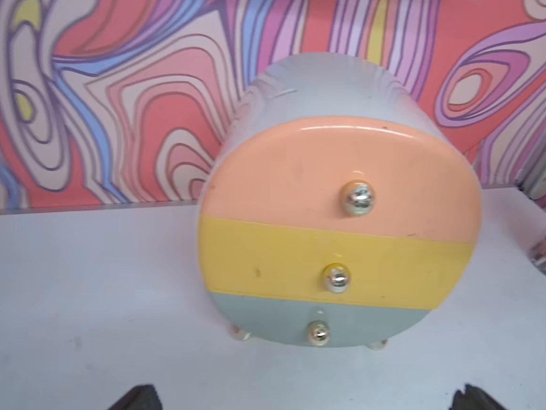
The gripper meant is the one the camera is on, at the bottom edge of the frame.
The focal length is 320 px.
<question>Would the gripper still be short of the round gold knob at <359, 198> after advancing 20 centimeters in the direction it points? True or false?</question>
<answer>False</answer>
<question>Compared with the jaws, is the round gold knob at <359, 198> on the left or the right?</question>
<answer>right</answer>
